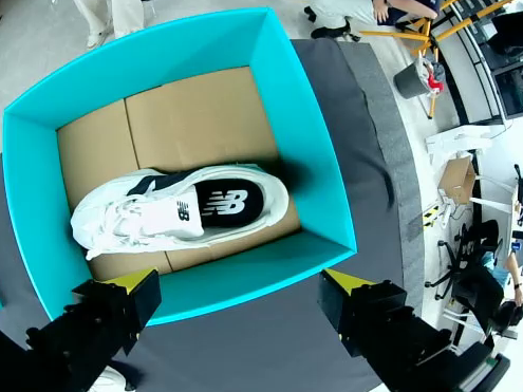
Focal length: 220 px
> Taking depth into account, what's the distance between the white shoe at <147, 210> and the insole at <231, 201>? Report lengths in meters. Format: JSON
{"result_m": 0.106}
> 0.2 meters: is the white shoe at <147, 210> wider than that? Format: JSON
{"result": false}
